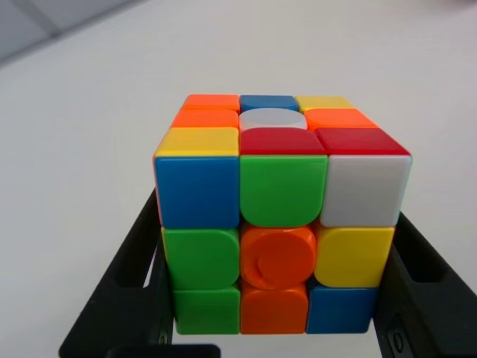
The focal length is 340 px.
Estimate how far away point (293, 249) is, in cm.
8.9
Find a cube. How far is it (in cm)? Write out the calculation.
Position in the image: (369, 159)
Edge pixels: (326, 177), (408, 176)
Apparent size = √((408 - 326)² + (177 - 176)²) = 82 px
True size ≈ 1.9 cm
Distance = focal length · true size / apparent size = 340 · 1.9 / 82 = 7.9 cm
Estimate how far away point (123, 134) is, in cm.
30.8
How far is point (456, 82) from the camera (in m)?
0.296
